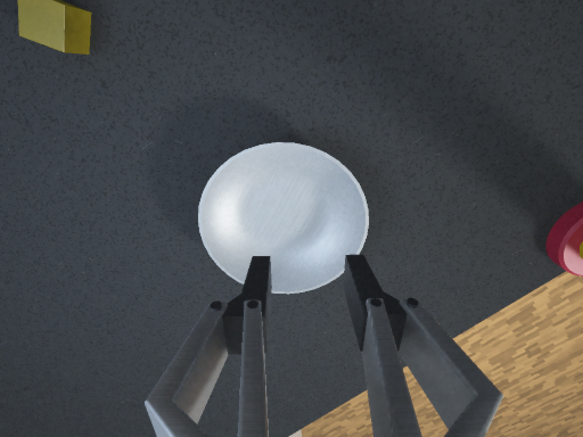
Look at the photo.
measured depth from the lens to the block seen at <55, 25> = 21.3 centimeters
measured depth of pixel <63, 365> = 42.2 centimeters
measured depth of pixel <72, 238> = 32.8 centimeters
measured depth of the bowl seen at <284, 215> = 31.0 centimeters
